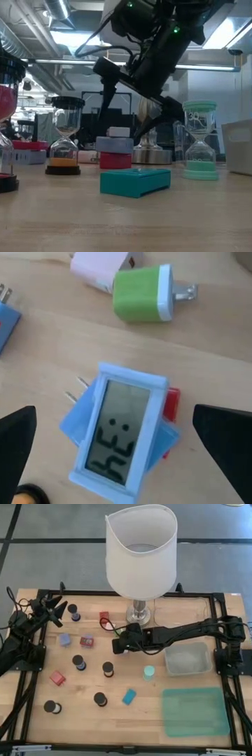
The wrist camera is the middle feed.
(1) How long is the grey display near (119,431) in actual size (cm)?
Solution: approximately 4.6 centimeters
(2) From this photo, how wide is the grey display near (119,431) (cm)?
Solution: approximately 2.1 centimeters
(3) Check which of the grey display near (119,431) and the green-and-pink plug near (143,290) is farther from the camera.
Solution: the green-and-pink plug
